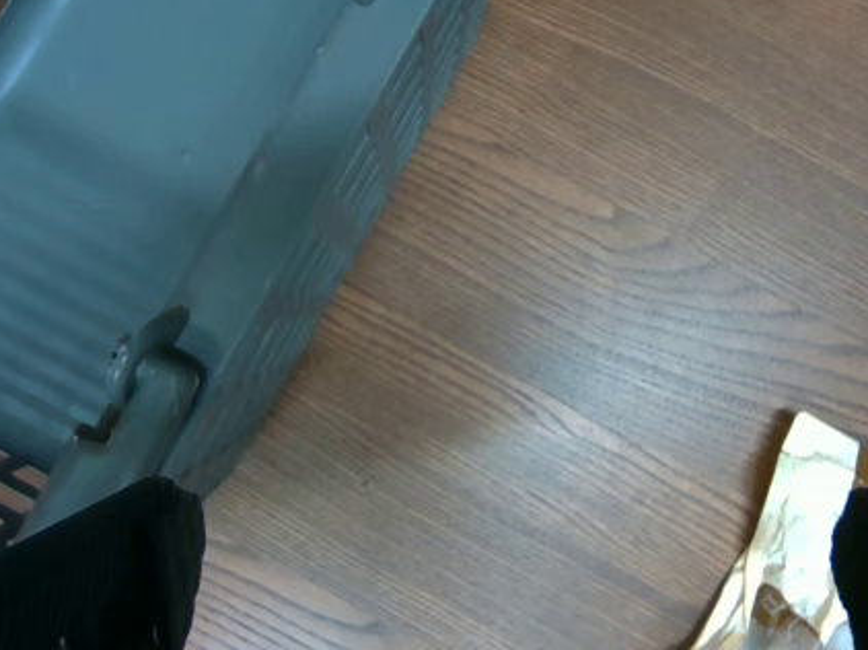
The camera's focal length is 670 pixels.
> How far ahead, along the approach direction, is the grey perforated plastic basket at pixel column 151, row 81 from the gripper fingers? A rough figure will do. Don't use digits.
thirty-four centimetres
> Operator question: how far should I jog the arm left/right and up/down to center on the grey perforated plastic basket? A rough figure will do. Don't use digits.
left: twenty-two centimetres, then up: zero centimetres
